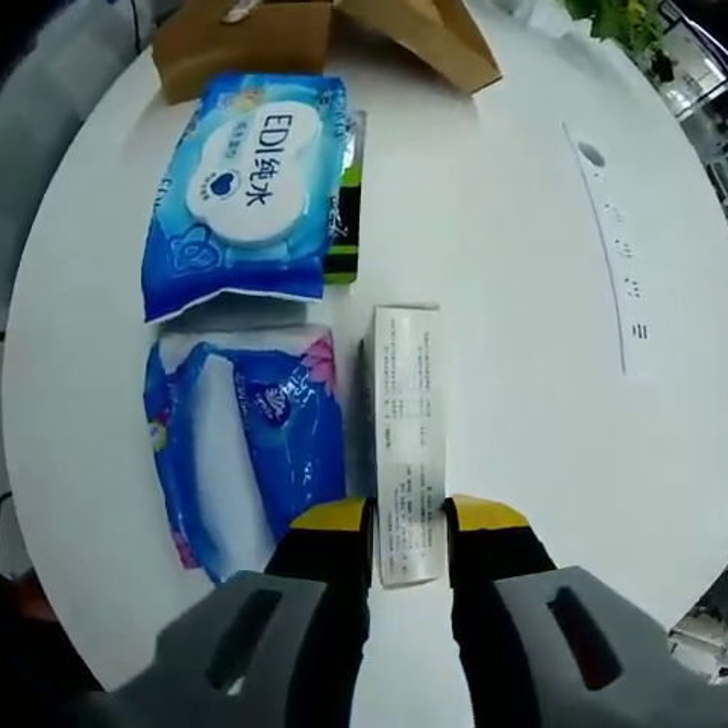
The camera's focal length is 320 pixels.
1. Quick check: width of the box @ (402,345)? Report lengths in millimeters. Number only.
27
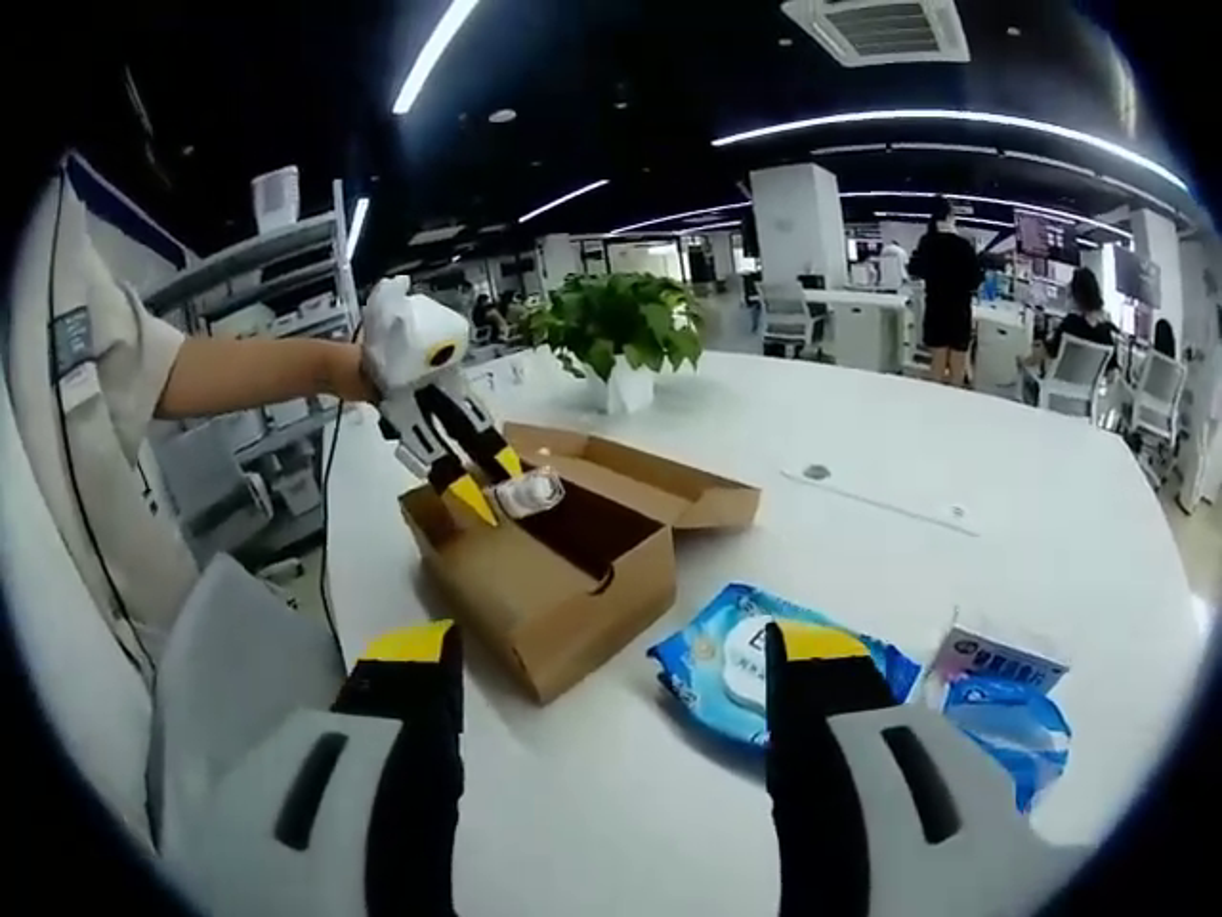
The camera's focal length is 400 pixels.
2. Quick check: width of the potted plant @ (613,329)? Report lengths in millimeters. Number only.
279
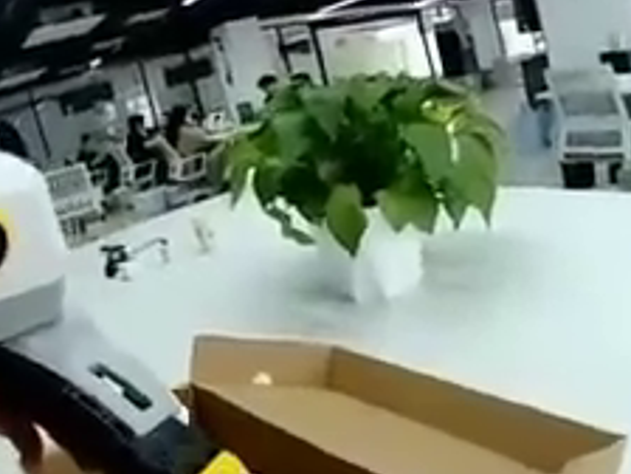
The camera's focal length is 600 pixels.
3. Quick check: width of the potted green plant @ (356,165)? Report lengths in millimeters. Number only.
240
